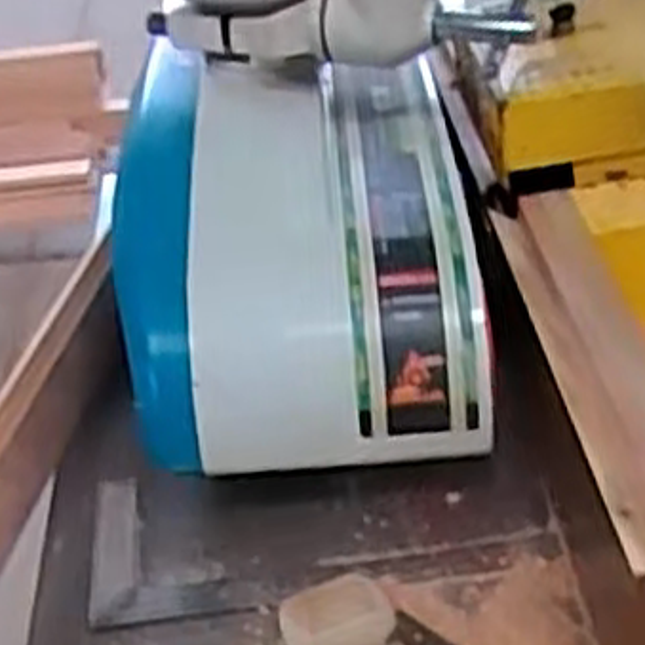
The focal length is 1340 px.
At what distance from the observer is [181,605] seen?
0.846 m

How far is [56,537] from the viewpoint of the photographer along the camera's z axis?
3.030 ft

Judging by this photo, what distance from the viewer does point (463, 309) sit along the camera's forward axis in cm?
84.7

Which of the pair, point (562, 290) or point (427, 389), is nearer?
point (427, 389)

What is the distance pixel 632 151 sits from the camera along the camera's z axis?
3.180ft

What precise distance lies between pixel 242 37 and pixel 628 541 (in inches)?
19.78

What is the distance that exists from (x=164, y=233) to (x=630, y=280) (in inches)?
13.06

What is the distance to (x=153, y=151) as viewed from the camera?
103.1cm

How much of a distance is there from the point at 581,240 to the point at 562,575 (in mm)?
244

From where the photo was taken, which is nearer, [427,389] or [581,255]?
[427,389]

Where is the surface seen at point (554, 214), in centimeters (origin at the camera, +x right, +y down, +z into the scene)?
(16.8, -7.9, 96.7)

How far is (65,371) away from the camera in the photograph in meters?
1.023

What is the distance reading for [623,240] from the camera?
92.8cm

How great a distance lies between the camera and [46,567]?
908mm

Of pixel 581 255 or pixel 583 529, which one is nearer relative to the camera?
pixel 583 529

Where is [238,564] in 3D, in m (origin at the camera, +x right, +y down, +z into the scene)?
(-0.055, 0.158, 0.880)

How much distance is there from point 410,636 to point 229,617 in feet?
0.384

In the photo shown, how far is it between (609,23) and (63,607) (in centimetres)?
60.8

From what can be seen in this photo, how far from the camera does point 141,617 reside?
841 mm

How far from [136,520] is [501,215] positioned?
34.7 centimetres

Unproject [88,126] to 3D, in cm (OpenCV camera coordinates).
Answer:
(-47.0, -39.3, 266.3)
